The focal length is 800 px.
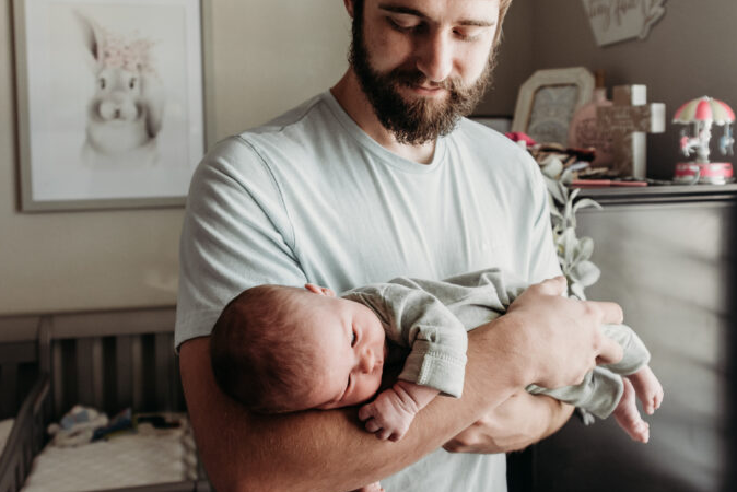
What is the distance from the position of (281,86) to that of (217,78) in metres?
0.22

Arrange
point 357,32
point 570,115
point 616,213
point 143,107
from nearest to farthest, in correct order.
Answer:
point 357,32 → point 616,213 → point 570,115 → point 143,107

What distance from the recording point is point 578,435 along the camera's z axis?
5.28ft

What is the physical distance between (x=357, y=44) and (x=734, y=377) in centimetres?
121

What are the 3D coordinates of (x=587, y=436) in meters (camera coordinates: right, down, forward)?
(0.44, 0.38, 1.62)

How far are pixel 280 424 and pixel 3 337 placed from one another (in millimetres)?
2044

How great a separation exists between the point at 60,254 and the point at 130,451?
70 centimetres

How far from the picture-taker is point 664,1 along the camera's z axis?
2.03 m

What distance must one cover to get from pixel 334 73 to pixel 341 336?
206cm

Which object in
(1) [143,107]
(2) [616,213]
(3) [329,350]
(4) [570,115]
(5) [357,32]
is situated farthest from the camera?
(1) [143,107]

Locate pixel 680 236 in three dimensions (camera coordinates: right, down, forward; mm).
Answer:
(659, -20, 1687)

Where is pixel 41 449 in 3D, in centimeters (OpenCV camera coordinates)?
(-101, 63, 250)

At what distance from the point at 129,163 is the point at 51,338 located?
614 mm

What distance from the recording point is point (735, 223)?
1735mm

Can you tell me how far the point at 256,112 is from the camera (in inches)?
109

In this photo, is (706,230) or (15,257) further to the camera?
(15,257)

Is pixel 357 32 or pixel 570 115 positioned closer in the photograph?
pixel 357 32

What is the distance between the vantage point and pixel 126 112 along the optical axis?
2646 millimetres

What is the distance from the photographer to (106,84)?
8.60ft

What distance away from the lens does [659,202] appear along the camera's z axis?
65.2 inches

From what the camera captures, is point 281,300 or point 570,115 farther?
point 570,115

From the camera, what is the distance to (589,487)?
1634mm

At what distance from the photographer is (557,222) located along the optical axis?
5.14 ft
